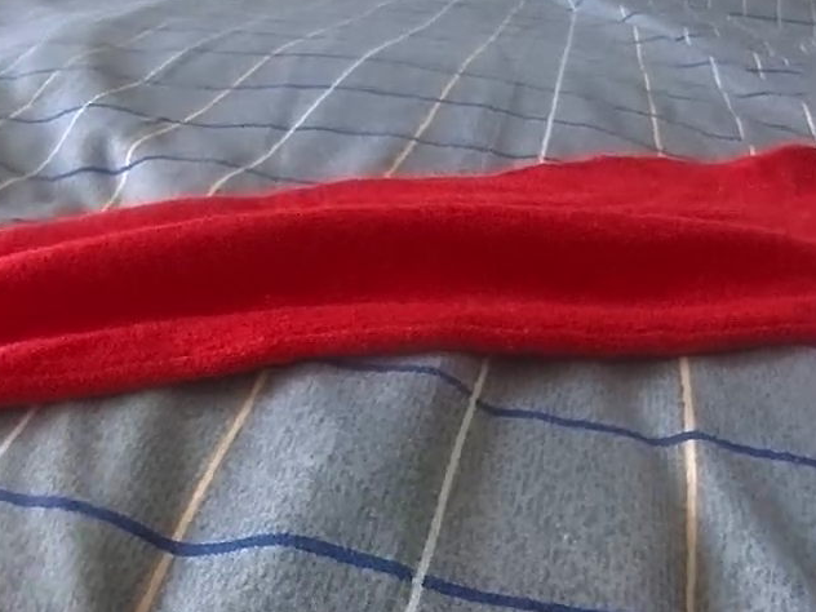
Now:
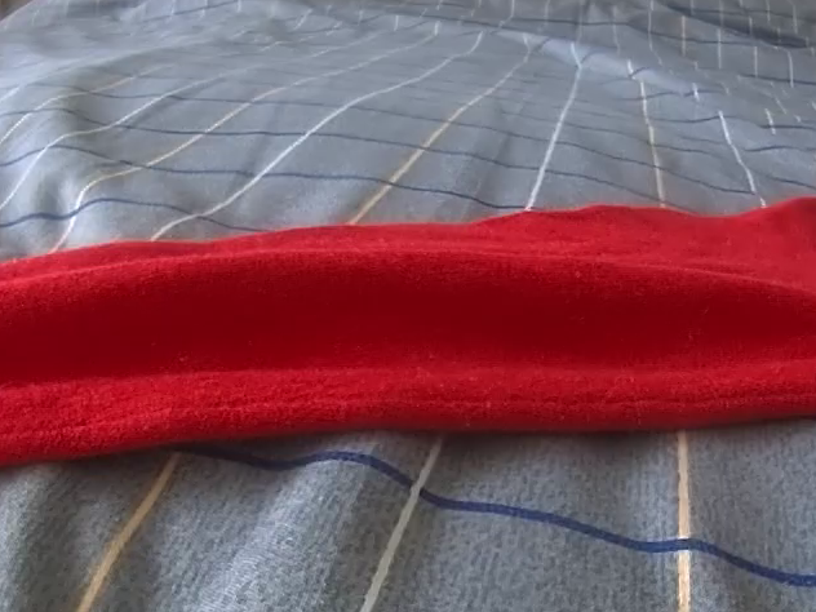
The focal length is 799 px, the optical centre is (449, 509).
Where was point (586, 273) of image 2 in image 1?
[603, 223]
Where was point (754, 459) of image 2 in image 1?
[746, 375]
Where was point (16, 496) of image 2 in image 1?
[129, 414]
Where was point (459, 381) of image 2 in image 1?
[502, 316]
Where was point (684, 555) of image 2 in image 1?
[690, 444]
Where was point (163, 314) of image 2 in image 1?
[248, 261]
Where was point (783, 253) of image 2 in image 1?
[770, 200]
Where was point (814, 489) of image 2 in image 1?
[795, 405]
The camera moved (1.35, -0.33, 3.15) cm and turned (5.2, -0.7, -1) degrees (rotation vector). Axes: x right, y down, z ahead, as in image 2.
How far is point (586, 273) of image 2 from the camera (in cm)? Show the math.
Same point in image 1: (603, 223)
Lens distortion: too large to triangulate
Estimated depth ≈ 16.8 cm
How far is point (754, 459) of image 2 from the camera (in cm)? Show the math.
Same point in image 1: (746, 375)
Lens distortion: too large to triangulate
Estimated depth ≈ 14.8 cm
